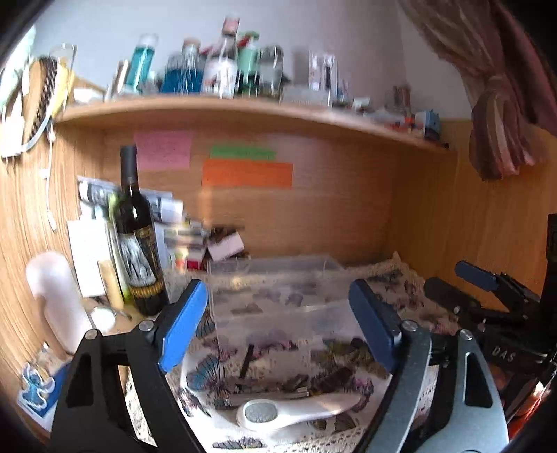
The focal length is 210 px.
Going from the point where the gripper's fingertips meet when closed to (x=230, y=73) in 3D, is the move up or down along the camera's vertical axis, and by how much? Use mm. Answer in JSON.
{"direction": "up", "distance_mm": 244}

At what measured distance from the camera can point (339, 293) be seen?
0.421m

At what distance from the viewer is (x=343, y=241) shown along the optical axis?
1.877 feet

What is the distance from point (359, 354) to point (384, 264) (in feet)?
1.065

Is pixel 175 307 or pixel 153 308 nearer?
pixel 175 307

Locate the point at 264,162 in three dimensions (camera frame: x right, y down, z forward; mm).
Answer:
(-32, -139, 461)

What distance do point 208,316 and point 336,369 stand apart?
0.741 ft

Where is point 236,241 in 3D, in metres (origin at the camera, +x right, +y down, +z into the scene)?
(-0.086, 0.032, 0.431)

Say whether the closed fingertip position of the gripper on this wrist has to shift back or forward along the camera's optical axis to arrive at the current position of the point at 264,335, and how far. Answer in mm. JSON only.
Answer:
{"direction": "forward", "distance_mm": 147}

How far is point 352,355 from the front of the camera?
0.889 feet

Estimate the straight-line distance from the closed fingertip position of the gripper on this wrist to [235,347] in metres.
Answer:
0.211

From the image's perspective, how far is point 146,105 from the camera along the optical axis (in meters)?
0.197

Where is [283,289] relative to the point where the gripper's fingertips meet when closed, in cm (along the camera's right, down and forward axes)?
(1.2, 10.1, 31.0)

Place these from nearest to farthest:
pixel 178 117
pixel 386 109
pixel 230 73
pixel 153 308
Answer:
1. pixel 230 73
2. pixel 178 117
3. pixel 153 308
4. pixel 386 109

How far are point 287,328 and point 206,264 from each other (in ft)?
0.672

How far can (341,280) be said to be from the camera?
412 millimetres

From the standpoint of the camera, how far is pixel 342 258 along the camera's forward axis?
0.590 meters

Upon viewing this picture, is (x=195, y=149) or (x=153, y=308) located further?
(x=195, y=149)

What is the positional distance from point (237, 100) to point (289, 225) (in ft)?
1.127

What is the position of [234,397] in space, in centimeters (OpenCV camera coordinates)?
(-5.3, 20.8, 19.3)

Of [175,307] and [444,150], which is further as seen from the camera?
[444,150]

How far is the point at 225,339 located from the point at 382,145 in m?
0.508

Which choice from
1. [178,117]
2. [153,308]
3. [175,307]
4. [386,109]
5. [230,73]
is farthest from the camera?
[386,109]

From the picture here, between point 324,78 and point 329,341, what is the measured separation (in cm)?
52.2

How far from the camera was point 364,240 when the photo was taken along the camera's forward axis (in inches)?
23.16

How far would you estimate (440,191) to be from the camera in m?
0.386

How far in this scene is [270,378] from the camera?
9.00 inches
